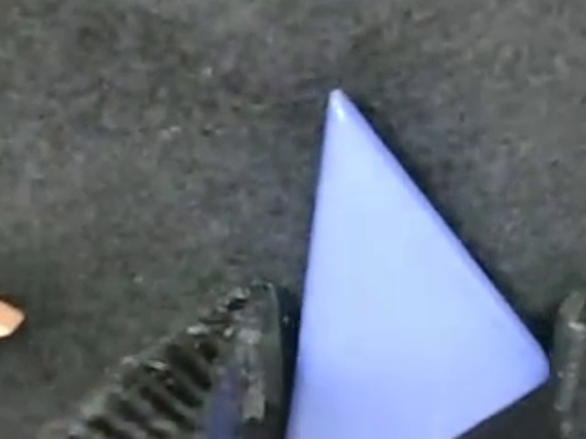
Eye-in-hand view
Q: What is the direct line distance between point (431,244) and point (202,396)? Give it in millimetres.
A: 39
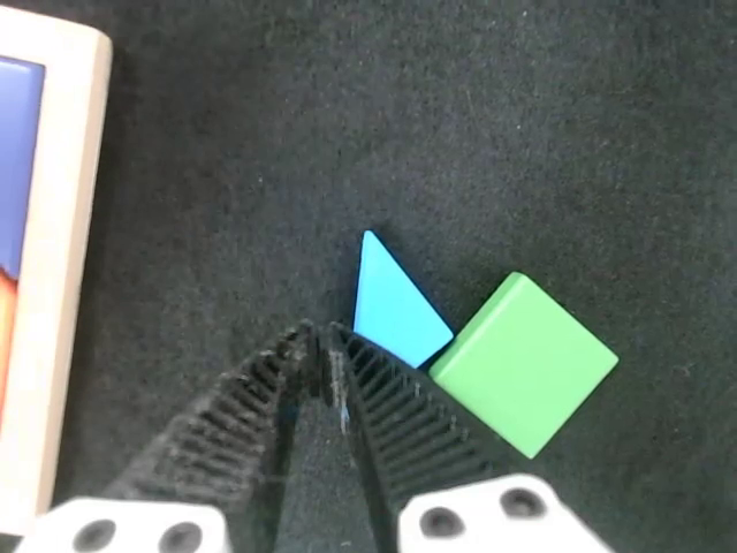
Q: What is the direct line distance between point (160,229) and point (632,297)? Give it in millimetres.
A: 127
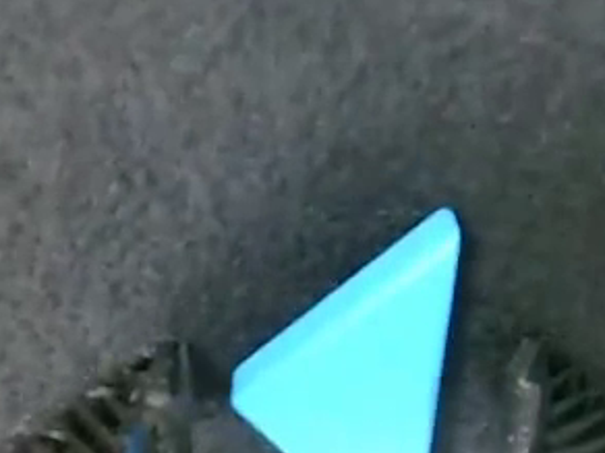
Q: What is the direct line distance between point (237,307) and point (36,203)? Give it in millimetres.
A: 28
